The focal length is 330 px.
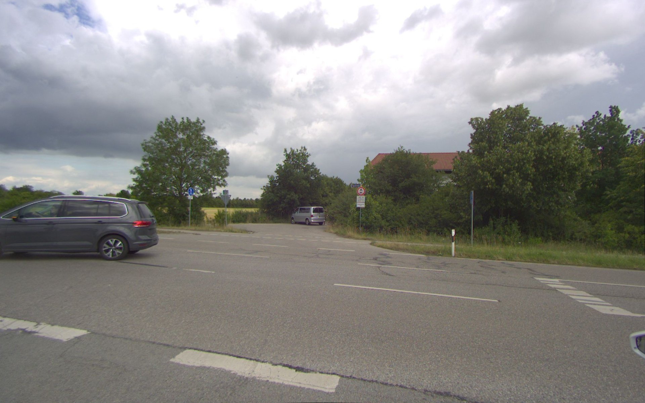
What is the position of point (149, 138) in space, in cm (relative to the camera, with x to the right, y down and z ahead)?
(-1451, -518, 2732)

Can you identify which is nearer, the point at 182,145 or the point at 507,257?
the point at 507,257

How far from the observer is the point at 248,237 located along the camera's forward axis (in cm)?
1682

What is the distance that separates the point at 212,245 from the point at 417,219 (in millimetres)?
16579

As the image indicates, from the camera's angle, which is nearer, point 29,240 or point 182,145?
point 29,240

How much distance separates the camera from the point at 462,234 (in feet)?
68.6

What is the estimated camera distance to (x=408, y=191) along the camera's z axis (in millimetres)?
28757

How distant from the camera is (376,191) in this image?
3107 cm

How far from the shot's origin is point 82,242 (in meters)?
8.56

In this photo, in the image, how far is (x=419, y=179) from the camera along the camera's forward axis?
27779 mm

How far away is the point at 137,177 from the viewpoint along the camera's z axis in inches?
965

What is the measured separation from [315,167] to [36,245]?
34075 mm

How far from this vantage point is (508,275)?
27.8 ft

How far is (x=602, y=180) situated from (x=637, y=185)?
4.18m

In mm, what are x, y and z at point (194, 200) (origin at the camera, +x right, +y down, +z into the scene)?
(-10435, -227, 26496)

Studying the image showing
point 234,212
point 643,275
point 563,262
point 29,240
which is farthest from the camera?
point 234,212

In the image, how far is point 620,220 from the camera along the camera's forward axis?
19080mm

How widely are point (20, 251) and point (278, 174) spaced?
31.9 meters

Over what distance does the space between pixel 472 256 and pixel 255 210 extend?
108 ft

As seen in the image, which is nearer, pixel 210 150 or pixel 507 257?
pixel 507 257

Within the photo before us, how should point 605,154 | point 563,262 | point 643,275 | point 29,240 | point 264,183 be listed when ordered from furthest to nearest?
point 264,183 > point 605,154 > point 563,262 > point 643,275 > point 29,240

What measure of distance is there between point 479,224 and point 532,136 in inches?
240

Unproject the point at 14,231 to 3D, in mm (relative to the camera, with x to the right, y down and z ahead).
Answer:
(-7730, 652, 8236)
